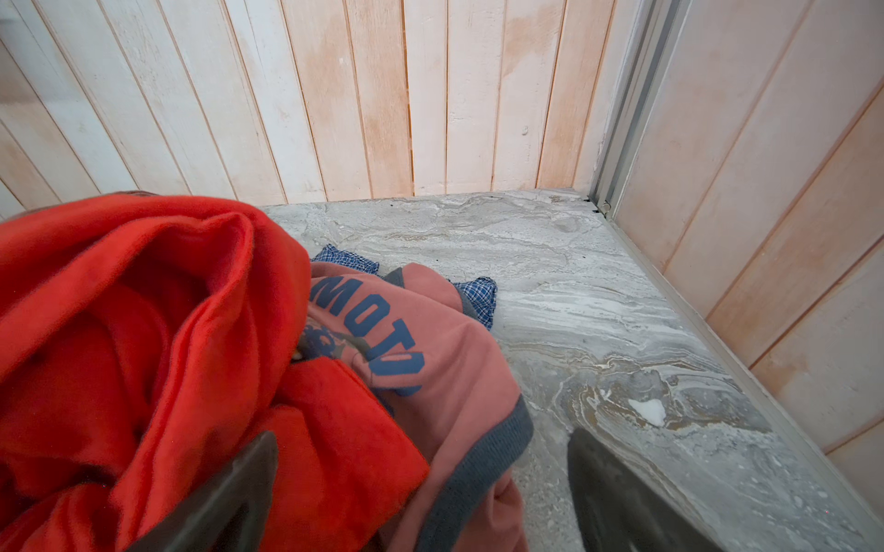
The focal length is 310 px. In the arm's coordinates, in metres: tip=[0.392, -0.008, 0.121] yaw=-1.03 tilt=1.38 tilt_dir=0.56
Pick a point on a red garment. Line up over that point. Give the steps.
Red garment: at (120, 335)
Going straight down, the gripper lands at: (426, 497)
Error right in the image ≈ -0.082 m
Error up in the image ≈ 0.015 m
Image right, in the arm's axes = (cos(yaw), sin(yaw)) = (cos(-1.03), sin(-1.03)) = (0.515, -0.857)
Image up, in the arm's axes = (-sin(yaw), cos(yaw)) = (0.857, 0.515)
Move = error right × image right + error up × image up = -0.082 × (0.515, -0.857) + 0.015 × (0.857, 0.515) = (-0.029, 0.078) m
New position = tip + move = (0.392, -0.008) + (-0.029, 0.078) = (0.363, 0.070) m
Distance to move = √((-0.029)² + 0.078²) = 0.083 m
Lined up to begin with (within 0.02 m)? 0.083 ≥ 0.02, so no
